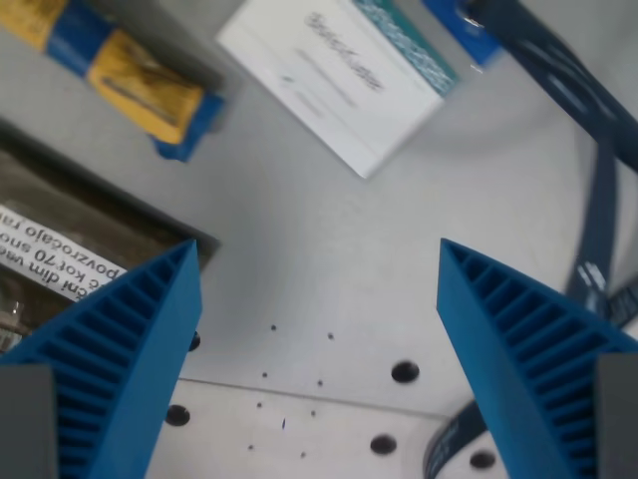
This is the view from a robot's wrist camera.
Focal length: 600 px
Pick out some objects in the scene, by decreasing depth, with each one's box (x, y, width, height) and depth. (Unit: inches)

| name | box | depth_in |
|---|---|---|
| white cardboard box | [218, 0, 238, 178] | 12.0 |
| dark blue lanyard | [424, 0, 214, 479] | 11.9 |
| blue plastic badge | [423, 0, 77, 66] | 11.8 |
| yellow and blue wrapper | [0, 0, 223, 162] | 11.2 |

